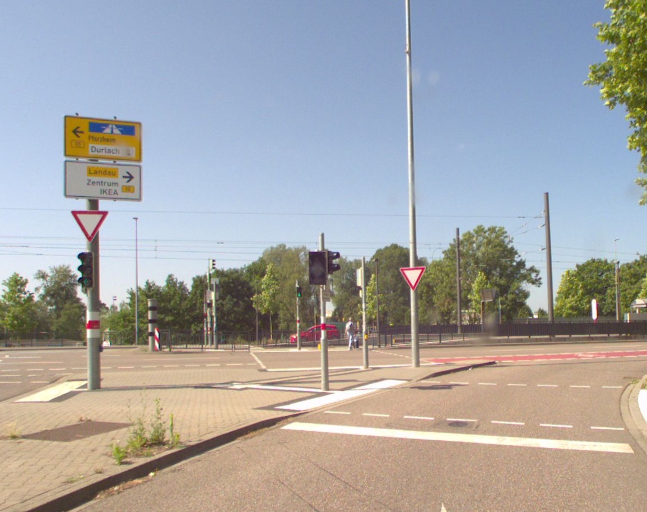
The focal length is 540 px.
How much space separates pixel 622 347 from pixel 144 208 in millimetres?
22339

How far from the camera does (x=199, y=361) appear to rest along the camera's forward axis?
20.3m

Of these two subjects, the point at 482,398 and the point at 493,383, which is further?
the point at 493,383

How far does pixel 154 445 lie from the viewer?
633 centimetres

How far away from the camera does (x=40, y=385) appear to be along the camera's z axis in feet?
46.5

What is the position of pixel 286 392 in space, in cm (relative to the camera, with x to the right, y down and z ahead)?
(-77, 296, 1174)

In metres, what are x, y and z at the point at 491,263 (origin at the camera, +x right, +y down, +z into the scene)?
(24.62, 1.15, 77.28)

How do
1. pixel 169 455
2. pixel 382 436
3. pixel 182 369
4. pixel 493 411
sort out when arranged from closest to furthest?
pixel 169 455, pixel 382 436, pixel 493 411, pixel 182 369

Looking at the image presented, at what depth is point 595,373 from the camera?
14054 millimetres

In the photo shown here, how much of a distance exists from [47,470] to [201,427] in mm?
2201

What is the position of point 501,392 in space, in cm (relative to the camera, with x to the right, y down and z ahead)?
(384, 289, 1111)

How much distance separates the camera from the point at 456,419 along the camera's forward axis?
7950 millimetres

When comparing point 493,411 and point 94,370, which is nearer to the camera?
point 493,411

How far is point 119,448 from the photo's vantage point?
18.8ft

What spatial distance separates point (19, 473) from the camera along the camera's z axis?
5.29m

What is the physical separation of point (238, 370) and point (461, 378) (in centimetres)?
661

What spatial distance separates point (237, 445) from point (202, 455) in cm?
54

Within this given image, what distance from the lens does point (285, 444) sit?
21.8 feet

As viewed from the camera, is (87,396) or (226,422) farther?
(87,396)

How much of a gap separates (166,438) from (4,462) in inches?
64.7

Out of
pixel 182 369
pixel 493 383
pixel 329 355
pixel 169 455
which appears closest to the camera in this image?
pixel 169 455

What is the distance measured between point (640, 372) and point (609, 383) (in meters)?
2.97

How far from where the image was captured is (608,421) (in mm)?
7540
